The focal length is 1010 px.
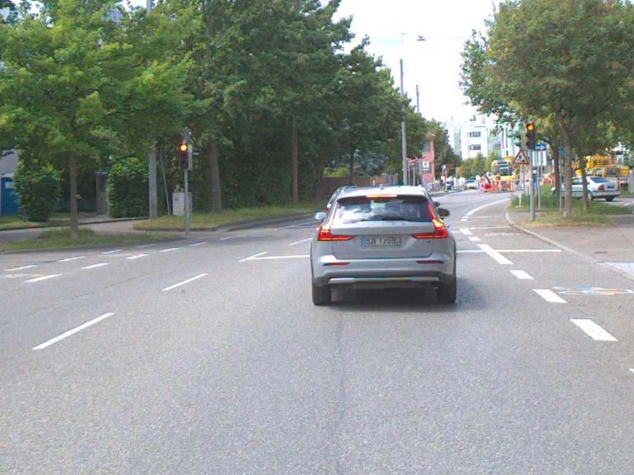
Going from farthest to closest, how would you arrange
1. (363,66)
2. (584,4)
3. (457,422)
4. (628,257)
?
1. (363,66)
2. (584,4)
3. (628,257)
4. (457,422)

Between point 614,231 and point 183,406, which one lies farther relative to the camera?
point 614,231

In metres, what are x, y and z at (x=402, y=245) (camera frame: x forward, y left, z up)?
(12.30, -1.04, -0.09)

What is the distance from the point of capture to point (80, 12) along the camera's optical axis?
102 feet

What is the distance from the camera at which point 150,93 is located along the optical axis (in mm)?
31423

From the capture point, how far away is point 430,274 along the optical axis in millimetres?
12219

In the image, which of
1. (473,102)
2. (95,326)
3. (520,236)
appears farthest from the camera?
(473,102)

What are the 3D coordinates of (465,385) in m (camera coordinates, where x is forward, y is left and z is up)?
(7.85, -1.14, -1.08)

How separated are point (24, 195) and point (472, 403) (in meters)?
42.5

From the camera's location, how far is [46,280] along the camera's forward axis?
20.0 meters

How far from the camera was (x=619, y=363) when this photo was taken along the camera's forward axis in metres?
8.88

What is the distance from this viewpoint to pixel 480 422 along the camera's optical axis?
263 inches

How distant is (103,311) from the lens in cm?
1383

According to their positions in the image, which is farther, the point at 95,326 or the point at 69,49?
the point at 69,49

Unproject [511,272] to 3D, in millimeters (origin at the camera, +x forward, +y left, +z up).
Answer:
(17146, -3299, -564)

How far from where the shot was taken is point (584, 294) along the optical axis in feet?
46.0

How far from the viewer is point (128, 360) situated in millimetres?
9393

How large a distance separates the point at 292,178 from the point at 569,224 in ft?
122

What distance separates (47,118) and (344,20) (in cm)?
2944

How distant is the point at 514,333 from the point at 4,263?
18.3 m

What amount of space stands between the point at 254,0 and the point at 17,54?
43.6ft

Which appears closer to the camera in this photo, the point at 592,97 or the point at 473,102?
the point at 592,97

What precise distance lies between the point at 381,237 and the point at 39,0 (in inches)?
965
